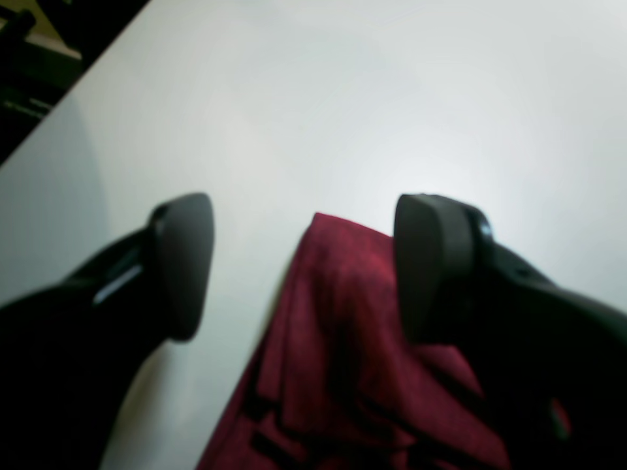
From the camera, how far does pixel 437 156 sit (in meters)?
0.193

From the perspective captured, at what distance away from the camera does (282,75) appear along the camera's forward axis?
21.8 centimetres

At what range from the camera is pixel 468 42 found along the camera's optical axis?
22.9 centimetres

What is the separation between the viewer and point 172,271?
0.082 meters

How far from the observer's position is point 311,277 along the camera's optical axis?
0.487 ft

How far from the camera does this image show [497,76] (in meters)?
0.216

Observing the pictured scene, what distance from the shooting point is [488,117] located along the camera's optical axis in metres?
0.204

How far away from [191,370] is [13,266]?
4.11 inches

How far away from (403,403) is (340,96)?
0.166m

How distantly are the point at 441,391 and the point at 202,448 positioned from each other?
0.094 meters

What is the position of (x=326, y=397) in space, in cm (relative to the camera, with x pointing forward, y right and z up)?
(13.2, 0.5, -6.1)

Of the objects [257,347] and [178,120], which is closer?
[257,347]

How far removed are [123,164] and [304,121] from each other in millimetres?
102

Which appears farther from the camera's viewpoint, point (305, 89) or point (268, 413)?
point (305, 89)

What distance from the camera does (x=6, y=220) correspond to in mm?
177

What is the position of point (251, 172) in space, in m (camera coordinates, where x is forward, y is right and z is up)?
(0.189, -0.033, 0.033)

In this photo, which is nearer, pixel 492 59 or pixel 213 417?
pixel 213 417

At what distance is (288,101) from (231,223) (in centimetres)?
8.4

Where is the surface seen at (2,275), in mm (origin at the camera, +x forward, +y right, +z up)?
(166, -149, -19)

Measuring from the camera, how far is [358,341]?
0.135 m

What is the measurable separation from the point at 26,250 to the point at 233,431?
134 mm
